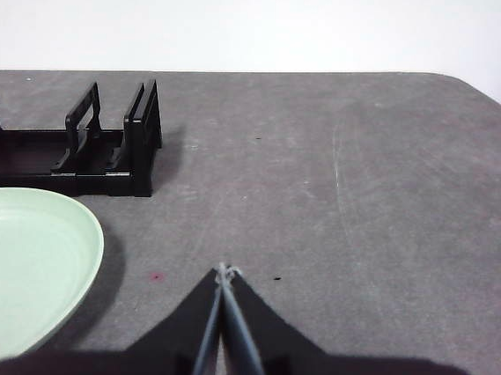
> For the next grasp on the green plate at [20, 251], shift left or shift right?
left
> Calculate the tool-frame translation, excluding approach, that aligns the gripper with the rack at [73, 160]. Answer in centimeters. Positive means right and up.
-15.1, -3.2
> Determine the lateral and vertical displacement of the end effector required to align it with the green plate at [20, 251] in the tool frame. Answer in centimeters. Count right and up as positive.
-16.3, -7.9
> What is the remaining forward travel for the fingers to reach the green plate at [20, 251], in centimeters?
17.7
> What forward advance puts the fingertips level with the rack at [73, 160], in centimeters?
27.6
